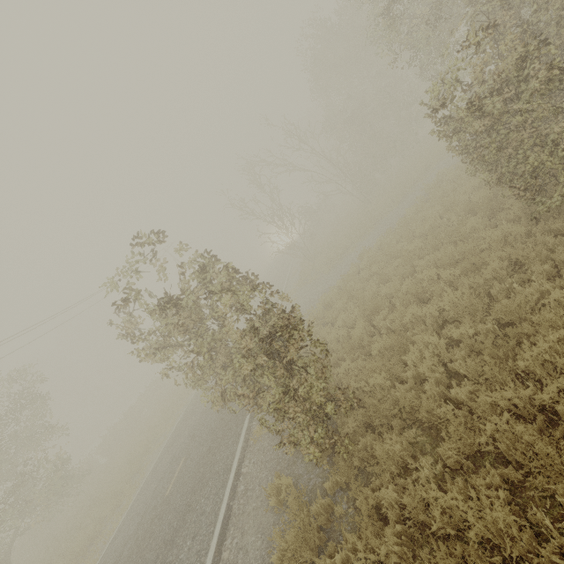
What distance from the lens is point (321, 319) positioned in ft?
41.7

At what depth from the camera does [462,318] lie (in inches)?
241

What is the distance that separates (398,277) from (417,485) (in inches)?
271

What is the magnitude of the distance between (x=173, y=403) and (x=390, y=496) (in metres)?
19.6

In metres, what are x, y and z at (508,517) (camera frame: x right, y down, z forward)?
(2.54, 2.65, 3.17)

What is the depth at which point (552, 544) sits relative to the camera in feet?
10.3

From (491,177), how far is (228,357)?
8.68 m

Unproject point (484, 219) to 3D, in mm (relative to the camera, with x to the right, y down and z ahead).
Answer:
(6309, -1938, 8797)

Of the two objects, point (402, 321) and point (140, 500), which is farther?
point (140, 500)

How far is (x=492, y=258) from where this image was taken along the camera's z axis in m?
6.50

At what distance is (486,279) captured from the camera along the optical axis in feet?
22.0

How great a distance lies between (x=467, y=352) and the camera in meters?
5.73

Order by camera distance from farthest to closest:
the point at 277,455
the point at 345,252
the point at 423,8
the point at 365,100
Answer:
the point at 365,100 > the point at 345,252 > the point at 423,8 > the point at 277,455

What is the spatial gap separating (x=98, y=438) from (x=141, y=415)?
25378 mm

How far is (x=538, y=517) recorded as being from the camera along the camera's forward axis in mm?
3305

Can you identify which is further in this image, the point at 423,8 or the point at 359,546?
the point at 423,8

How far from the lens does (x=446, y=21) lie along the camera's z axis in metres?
10.2

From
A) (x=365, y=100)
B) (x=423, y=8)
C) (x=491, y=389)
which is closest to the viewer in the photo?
(x=491, y=389)

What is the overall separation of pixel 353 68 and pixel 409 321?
25253 millimetres

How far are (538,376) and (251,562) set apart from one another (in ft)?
20.5

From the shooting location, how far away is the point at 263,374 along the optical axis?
21.1 ft
